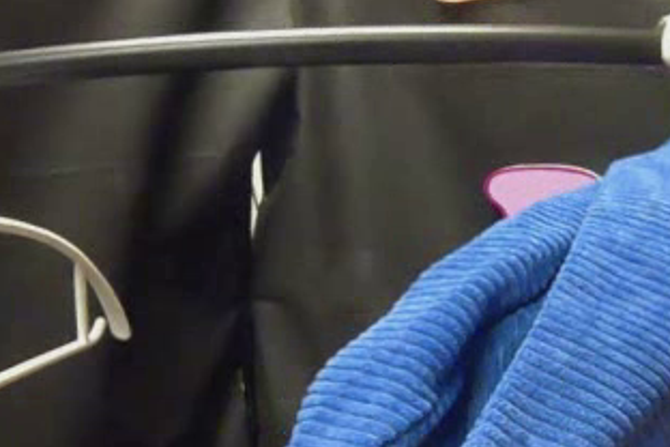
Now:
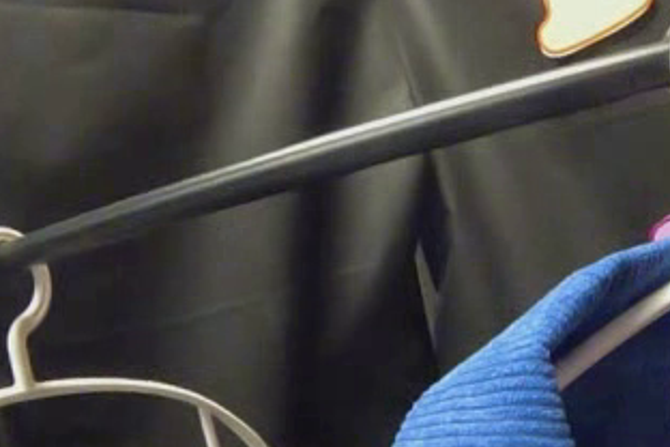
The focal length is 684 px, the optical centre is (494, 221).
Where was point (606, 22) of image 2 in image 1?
out of view
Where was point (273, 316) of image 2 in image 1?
[117, 192]
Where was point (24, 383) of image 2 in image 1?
out of view
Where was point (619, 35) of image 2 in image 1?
out of view
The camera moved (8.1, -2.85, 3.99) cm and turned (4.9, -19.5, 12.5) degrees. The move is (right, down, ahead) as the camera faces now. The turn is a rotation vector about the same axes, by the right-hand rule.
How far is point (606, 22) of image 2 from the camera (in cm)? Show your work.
Same point in image 1: out of view, so can't triangulate
Estimated depth ≈ 71.4 cm
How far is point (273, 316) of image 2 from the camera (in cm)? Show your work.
Same point in image 1: (117, 192)
Lens distortion: too large to triangulate
Estimated depth ≈ 68.9 cm
